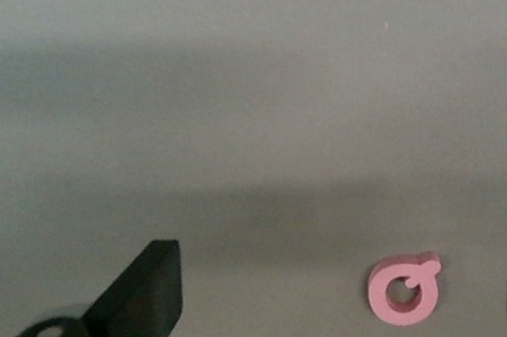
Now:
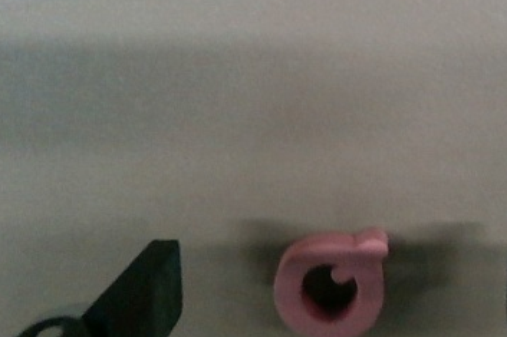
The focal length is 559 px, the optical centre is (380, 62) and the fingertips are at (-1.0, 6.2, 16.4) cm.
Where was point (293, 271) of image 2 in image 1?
[381, 279]
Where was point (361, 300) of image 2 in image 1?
[423, 298]
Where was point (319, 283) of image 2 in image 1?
[397, 287]
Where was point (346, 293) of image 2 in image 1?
[414, 294]
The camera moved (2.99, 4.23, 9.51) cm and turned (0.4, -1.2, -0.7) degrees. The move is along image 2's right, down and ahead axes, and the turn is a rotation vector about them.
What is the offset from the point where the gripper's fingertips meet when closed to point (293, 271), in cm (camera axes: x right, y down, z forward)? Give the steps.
Same point in image 1: (381, 279)
Lens distortion: small
Corrected for the turn = (381, 279) rotated by (-0.4, 1.2, 0.7) degrees = (390, 284)
Parallax in x = 390 - 293 = 97 px
Pixels from centre = 390 - 380 = 10 px
Depth = (focal length * move right - pixels from centre * move ahead) / parallax = (559 * 2.99 - 10 * 9.51) / 97 = (1671.41 - 95.1) / 97 = 1576.31 / 97 = 16.3 cm
Right of the camera = (x - centre x) * depth / focal length = (293 - 380) * 16.3 / 559 = -2.5 cm
Down from the camera = (y - centre y) * depth / focal length = (271 - 62) * 16.3 / 559 = 6.1 cm
From the fingertips = (right, down, depth) - fingertips = (-2.5, 6.1, 16.3) - (-1.0, 6.2, 16.4) = (-1.5, -0.1, -0.1) cm
Would closing now pinch that exact spot? yes
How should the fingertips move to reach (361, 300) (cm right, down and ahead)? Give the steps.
Same point in image 1: (423, 298)
Lens distortion: small
Corrected for the turn = (423, 298) rotated by (-0.4, 1.2, 0.7) degrees = (432, 304)
Parallax in x = 432 - 361 = 71 px
Pixels from centre = 432 - 380 = 52 px
Depth = (focal length * move right - pixels from centre * move ahead) / parallax = (559 * 2.99 - 52 * 9.51) / 71 = (1671.41 - 494.52) / 71 = 1176.89 / 71 = 16.6 cm
Right of the camera = (x - centre x) * depth / focal length = (361 - 380) * 16.6 / 559 = -0.6 cm
Down from the camera = (y - centre y) * depth / focal length = (300 - 62) * 16.6 / 559 = 7.1 cm
From the fingertips = (right, down, depth) - fingertips = (-0.6, 7.1, 16.6) - (-1.0, 6.2, 16.4) = (0.4, 0.9, 0.2) cm
Would closing now pinch that exact spot? yes
